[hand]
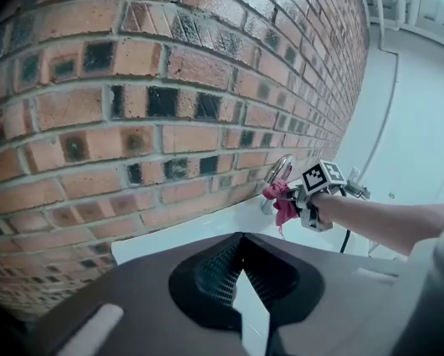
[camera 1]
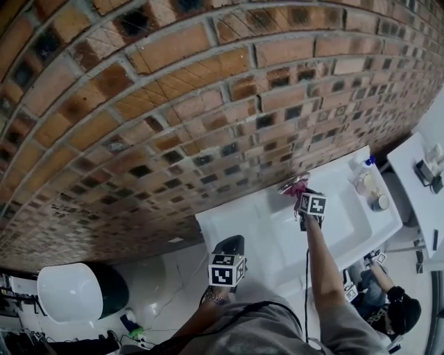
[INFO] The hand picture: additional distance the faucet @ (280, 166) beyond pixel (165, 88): 12.3 cm
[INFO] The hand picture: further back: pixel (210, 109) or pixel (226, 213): Pixel (226, 213)
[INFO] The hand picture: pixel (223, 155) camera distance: 28.7 cm
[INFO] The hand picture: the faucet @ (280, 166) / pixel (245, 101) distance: 16.8 cm
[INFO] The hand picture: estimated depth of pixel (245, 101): 23.7 cm
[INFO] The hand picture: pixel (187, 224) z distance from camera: 33.6 cm
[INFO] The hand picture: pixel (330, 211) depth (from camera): 20.5 cm
